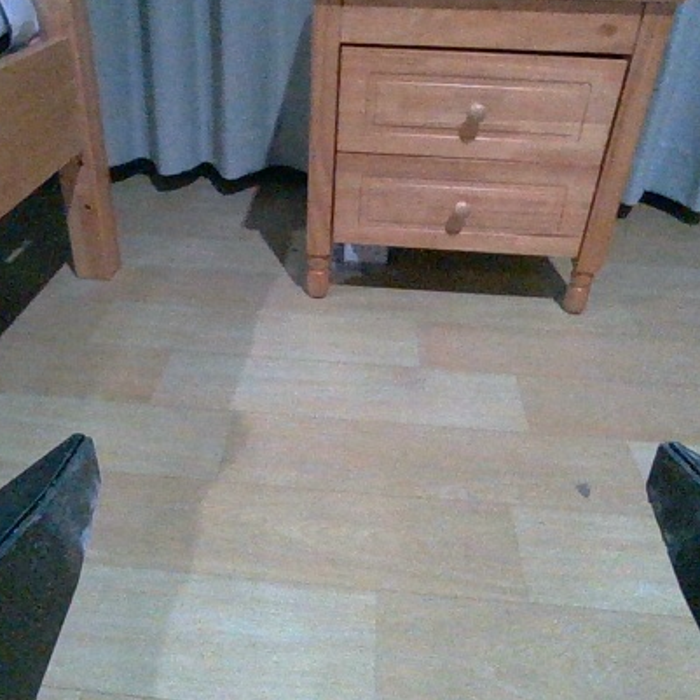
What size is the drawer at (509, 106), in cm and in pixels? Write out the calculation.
True size ≈ 35.8 cm
Opposite edges: (338, 97), (614, 112)
Size in the image = √((614 − 338)² + (112 − 97)²) = 276 px
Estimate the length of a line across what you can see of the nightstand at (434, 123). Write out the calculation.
True size ≈ 42.8 cm
Opposite edges: (311, 116), (637, 136)
Size in the image = √((637 − 311)² + (136 − 116)²) = 327 px
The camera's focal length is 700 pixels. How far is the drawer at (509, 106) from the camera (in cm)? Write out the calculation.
Depth = focal length × true size / size in the image = 700 × 35.8 / 276 = 90.8 cm
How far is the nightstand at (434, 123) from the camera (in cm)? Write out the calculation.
Depth = focal length × true size / size in the image = 700 × 42.8 / 327 = 91.6 cm
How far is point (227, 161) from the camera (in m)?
1.308
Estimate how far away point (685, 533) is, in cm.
9.2
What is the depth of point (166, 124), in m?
1.281
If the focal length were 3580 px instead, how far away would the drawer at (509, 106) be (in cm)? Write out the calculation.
Depth = focal length × true size / size in the image = 3580 × 35.8 / 276 = 464.4 cm
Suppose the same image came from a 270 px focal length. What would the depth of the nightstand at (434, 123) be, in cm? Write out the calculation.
Depth = focal length × true size / size in the image = 270 × 42.8 / 327 = 35.3 cm
